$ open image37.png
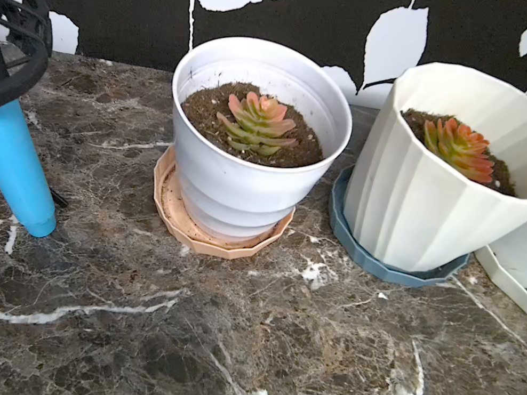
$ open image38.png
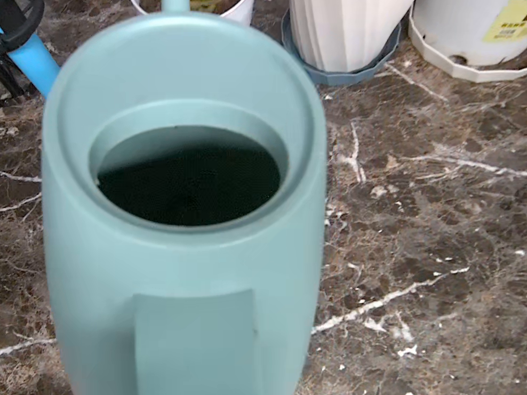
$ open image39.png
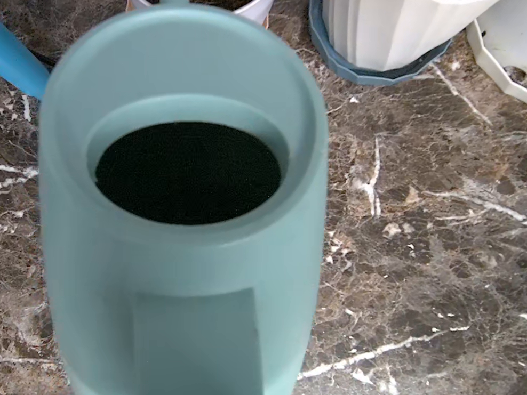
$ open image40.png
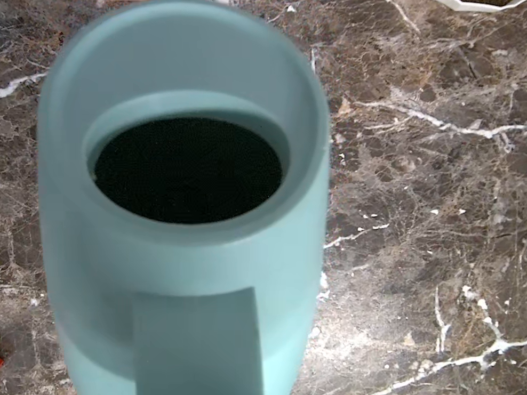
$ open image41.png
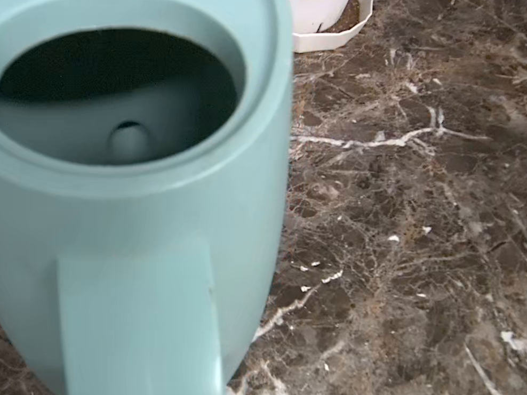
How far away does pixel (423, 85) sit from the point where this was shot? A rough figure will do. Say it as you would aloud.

three hundred sixty-five millimetres

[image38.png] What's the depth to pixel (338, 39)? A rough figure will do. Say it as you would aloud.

three hundred ninety-two millimetres

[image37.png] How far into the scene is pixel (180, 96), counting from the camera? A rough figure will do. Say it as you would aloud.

two hundred sixty-six millimetres

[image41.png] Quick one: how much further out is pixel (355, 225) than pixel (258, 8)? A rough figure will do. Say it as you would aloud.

one hundred ninety-two millimetres

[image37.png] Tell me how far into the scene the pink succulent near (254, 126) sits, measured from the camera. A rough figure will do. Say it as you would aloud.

two hundred seventy-three millimetres

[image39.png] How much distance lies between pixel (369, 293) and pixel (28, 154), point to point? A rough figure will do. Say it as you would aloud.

three hundred fifty-one millimetres

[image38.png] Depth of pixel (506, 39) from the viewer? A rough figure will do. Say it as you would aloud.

four hundred nineteen millimetres

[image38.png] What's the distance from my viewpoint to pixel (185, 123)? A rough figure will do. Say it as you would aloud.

ninety-seven millimetres

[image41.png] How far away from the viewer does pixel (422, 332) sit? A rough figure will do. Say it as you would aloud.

two hundred thirty-three millimetres

